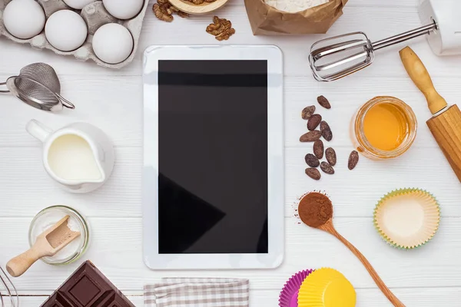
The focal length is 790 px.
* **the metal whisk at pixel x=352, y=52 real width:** 0.04 m
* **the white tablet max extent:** 0.25 m
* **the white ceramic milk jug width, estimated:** 0.07 m
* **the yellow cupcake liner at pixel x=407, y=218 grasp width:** 0.07 m
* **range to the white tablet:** 0.88 m
